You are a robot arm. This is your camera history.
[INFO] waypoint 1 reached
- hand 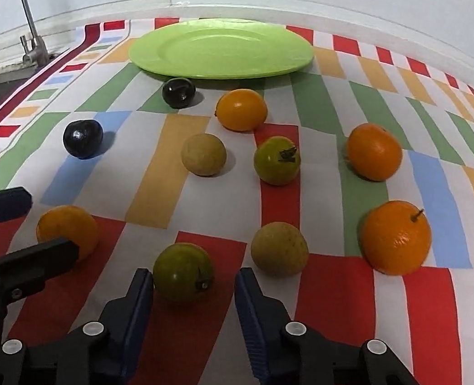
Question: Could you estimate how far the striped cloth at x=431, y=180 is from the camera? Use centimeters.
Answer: 18.8 cm

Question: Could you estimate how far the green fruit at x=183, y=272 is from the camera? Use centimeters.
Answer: 10.9 cm

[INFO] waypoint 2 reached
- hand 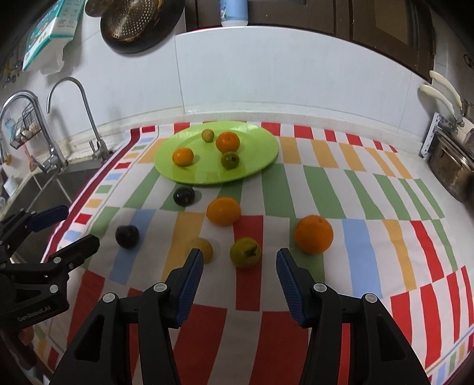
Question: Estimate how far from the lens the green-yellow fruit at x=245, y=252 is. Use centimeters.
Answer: 15.7 cm

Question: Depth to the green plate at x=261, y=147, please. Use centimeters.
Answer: 30.6 cm

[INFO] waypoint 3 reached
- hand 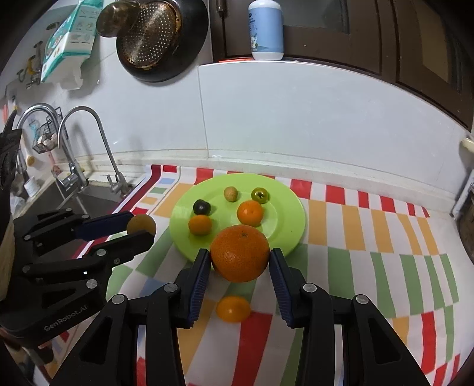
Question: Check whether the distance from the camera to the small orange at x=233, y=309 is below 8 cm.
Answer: no

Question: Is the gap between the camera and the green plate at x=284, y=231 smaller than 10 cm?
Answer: no

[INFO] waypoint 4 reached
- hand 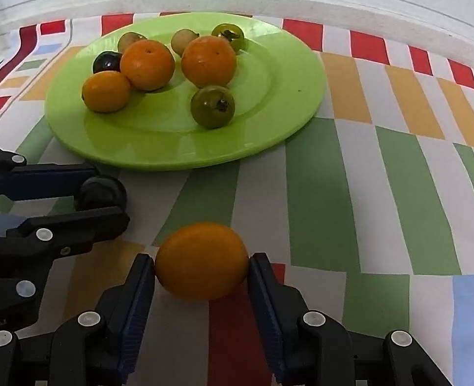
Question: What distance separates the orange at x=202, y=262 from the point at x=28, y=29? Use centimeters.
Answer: 39.7 cm

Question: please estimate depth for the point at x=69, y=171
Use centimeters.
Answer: 14.0 cm

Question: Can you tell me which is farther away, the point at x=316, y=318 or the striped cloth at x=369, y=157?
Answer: the striped cloth at x=369, y=157

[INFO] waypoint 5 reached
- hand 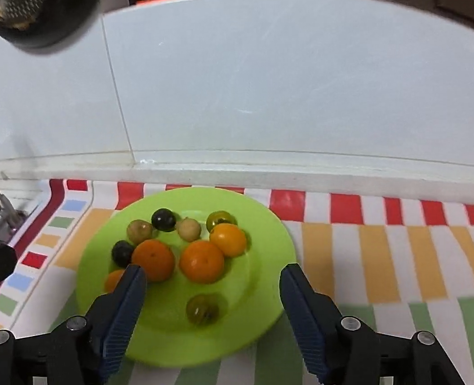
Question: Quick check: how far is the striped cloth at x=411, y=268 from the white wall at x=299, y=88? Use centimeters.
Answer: 23.0 cm

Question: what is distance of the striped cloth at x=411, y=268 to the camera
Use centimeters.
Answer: 25.1 cm

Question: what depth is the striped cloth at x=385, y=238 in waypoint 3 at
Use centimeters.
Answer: 24.6 cm

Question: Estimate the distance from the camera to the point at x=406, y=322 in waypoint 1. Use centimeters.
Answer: 11.7 cm

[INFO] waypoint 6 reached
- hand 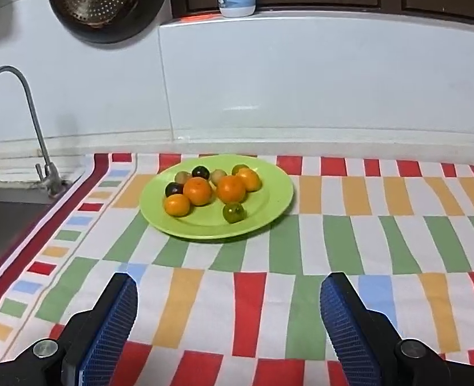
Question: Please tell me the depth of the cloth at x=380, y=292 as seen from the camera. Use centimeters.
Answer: 34.1 cm

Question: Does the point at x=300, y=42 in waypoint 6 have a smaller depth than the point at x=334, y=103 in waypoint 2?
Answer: no

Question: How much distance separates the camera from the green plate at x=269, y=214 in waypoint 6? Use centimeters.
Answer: 45.1 cm

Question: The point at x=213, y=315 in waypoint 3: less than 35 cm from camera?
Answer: yes

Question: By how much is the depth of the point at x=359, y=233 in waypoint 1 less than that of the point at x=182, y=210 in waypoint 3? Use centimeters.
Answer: 15.4 cm

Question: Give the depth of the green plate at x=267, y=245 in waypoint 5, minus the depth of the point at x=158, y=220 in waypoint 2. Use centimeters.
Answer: 5.7 cm

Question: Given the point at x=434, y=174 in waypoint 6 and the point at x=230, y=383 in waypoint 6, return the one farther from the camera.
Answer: the point at x=434, y=174 in waypoint 6

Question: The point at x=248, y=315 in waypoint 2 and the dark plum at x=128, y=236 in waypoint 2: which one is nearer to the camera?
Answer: the point at x=248, y=315 in waypoint 2

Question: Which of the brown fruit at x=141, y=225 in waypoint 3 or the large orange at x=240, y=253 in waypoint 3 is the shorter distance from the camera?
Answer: the large orange

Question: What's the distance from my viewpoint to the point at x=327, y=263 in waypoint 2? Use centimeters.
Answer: 16.8 cm

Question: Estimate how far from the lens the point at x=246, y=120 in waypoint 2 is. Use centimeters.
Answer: 38.6 cm

